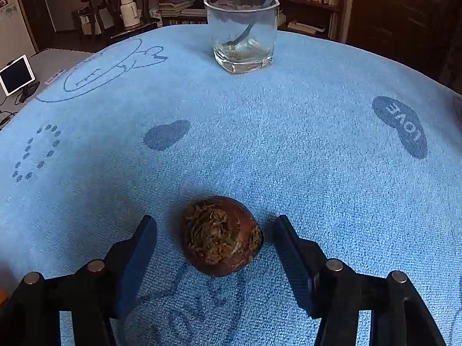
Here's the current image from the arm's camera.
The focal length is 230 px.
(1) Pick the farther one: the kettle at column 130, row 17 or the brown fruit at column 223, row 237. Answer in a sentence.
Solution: Depth comparison of the kettle at column 130, row 17 and the brown fruit at column 223, row 237: the farther is the kettle.
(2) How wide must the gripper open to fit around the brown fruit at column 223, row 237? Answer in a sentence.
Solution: The brown fruit at column 223, row 237 measures 3.8 cm across.
